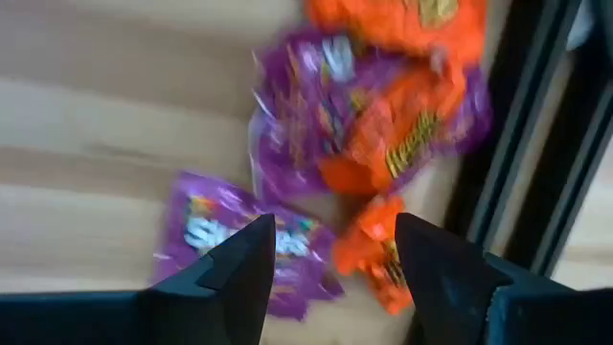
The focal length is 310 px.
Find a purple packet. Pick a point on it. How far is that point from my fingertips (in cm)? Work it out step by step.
Where the fingertips would meet: pixel (344, 228), depth ≈ 10.9 cm
Purple packet: pixel (322, 82), depth ≈ 14.0 cm
Forward = object depth − fingertip depth = 14.0 − 10.9 = 3.1 cm
Right of the fingertips ≈ -0.7 cm
Down from the fingertips ≈ -6.0 cm
Distance = √(forward² + right² + down²) = √(3.1² + (-0.7)² + (-6.0)²) = 6.8 cm
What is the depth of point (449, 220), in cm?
18.8
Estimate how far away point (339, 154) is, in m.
0.144
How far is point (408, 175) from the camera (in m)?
0.152
